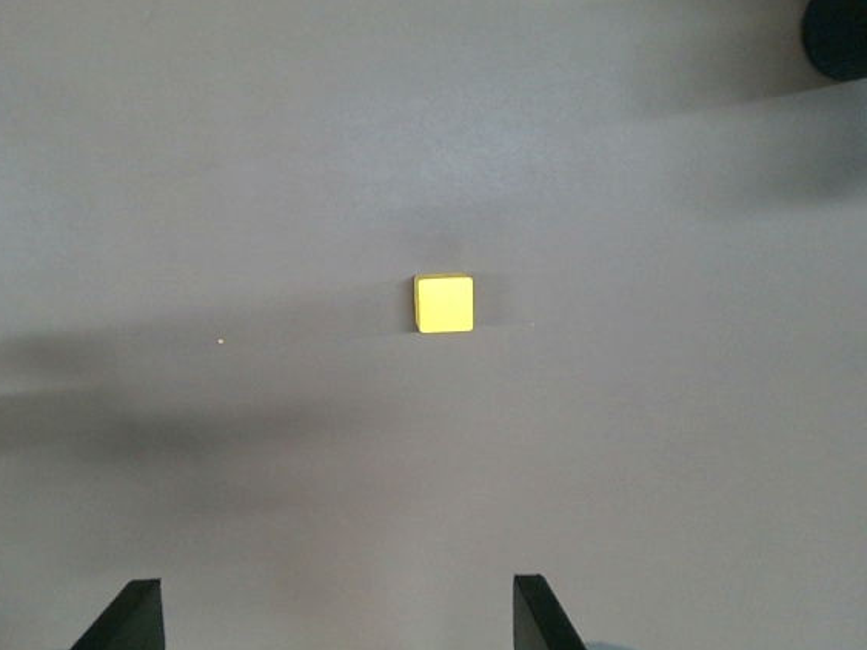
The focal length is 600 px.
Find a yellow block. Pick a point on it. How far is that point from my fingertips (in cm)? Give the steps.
Where the fingertips would meet: at (338, 587), depth ≈ 16.4 cm
Yellow block: at (445, 302), depth ≈ 54.5 cm
Ahead = object depth - fingertip depth = 54.5 - 16.4 = 38.1 cm
Right of the fingertips ≈ 7.3 cm
Down from the fingertips ≈ -12.2 cm
Straight-line distance = sqrt(ahead^2 + right^2 + down^2) = sqrt(38.1^2 + 7.3^2 + (-12.2)^2) = 40.7 cm
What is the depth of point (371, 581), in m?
0.671
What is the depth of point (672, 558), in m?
0.664
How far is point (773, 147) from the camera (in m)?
0.553
